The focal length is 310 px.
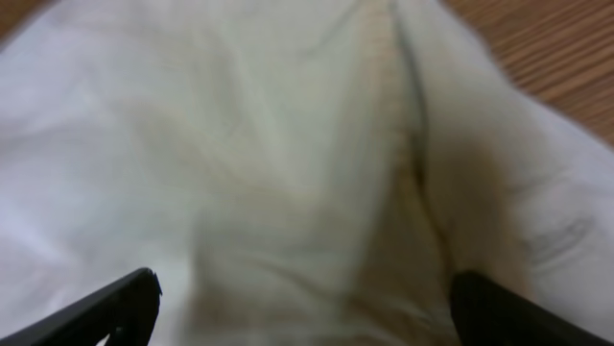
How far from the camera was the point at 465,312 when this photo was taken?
3.40 inches

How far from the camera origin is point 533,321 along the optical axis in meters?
0.063

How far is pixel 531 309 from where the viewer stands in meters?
0.065

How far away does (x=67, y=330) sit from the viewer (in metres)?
0.060

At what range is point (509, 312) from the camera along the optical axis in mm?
70

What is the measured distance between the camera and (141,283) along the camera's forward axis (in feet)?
0.281

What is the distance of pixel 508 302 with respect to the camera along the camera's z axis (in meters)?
0.072
